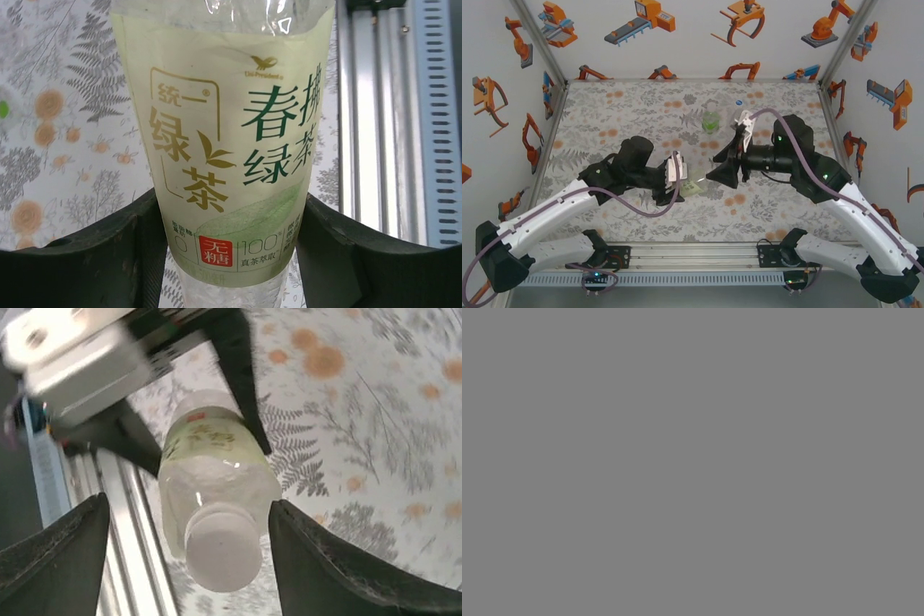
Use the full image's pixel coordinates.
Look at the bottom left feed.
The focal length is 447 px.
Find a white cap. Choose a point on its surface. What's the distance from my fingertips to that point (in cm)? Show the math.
Where the fingertips would meet: pixel (188, 507), depth ≈ 14.9 cm
White cap: pixel (220, 552), depth ≈ 17.0 cm
Ahead = object depth − fingertip depth = 17.0 − 14.9 = 2.1 cm
Right of the fingertips ≈ 1.2 cm
Down from the fingertips ≈ 2.0 cm
Distance = √(ahead² + right² + down²) = √(2.1² + 1.2² + 2.0²) = 3.1 cm
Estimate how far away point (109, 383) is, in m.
0.167
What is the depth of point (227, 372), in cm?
23.9
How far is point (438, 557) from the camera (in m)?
0.417
